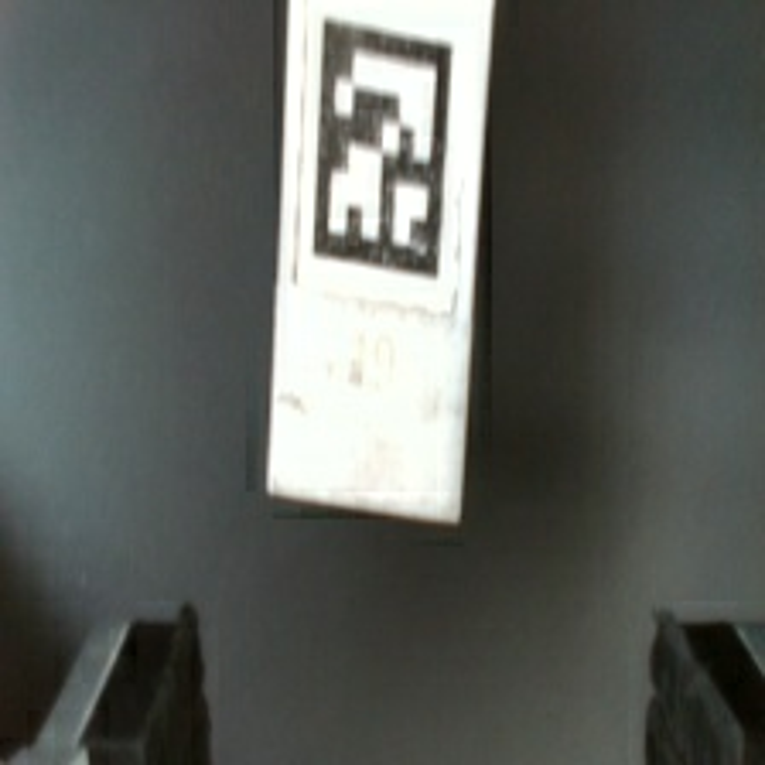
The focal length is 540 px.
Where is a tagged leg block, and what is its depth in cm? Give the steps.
Location: (377, 291)
Opposite edges: (279, 251), (473, 263)
Apparent size = √((473 - 279)² + (263 - 251)²) = 194 px
Physical size ≈ 3.0 cm
Depth = focal length × physical size / apparent size = 540 × 3.0 / 194 = 8.4 cm
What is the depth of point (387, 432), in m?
0.08
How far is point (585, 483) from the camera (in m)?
0.12
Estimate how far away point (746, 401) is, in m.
0.12
